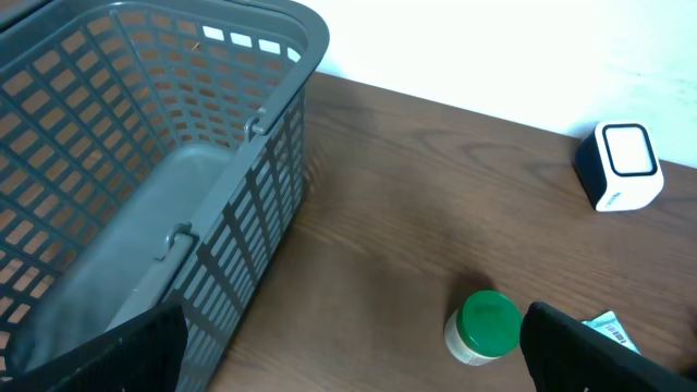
EE-frame vertical error the green-lidded jar located at 482,326 (cm): down by 21.5
the green-lidded jar located at 482,326 side-to-side offset relative to the gripper (cm): right by 13.9
the green-lidded jar located at 482,326 forward separation from the fingertips along the gripper's pointing direction (cm): 20.4
